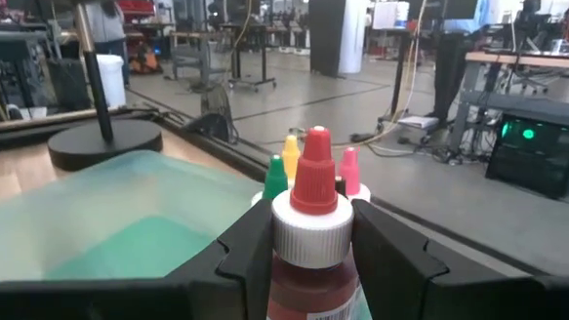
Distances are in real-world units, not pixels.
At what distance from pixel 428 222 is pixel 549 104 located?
1.366 m

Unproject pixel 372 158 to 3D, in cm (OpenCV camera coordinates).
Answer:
(71.5, -1.2, 259.3)

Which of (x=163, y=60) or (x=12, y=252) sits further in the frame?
(x=163, y=60)

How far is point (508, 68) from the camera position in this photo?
8.019ft

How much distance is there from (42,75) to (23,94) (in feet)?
2.372

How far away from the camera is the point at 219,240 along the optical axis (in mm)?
76

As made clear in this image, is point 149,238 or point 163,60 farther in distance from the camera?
point 163,60

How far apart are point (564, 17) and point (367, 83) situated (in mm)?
2531

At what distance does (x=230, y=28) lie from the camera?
483.1cm

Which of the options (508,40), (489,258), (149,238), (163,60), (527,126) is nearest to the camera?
(149,238)

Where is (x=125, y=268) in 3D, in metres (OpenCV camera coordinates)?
(-0.129, 0.088, 0.254)

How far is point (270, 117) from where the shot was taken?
3.541 m

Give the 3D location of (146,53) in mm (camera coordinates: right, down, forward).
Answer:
(-2385, -1852, 5428)

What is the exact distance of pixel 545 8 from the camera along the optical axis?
2.374m

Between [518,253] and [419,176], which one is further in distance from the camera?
[419,176]

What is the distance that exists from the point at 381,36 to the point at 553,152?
4.100 metres

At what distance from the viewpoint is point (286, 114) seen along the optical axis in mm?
3673

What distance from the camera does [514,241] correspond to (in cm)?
162.9

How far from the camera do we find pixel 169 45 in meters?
5.413

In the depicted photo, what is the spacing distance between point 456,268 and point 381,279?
0.072 feet

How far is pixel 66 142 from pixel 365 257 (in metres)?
0.476

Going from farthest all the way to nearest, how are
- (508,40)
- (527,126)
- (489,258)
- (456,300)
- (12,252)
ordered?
(508,40) → (527,126) → (489,258) → (12,252) → (456,300)

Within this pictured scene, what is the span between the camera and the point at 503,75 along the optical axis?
252.8 centimetres
